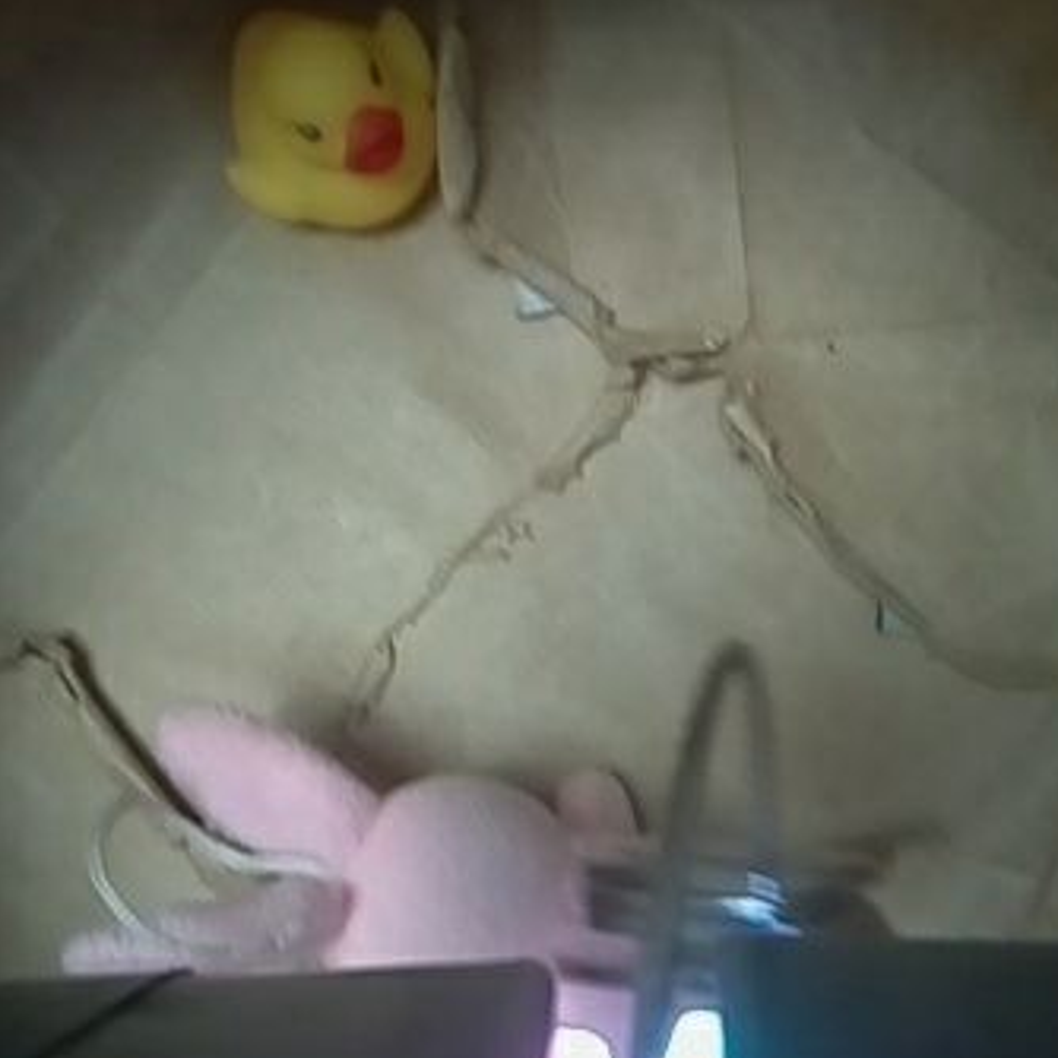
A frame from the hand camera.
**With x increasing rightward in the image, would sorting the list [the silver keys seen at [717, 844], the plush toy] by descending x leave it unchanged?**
yes

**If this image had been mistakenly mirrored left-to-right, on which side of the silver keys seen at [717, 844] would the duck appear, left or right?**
right

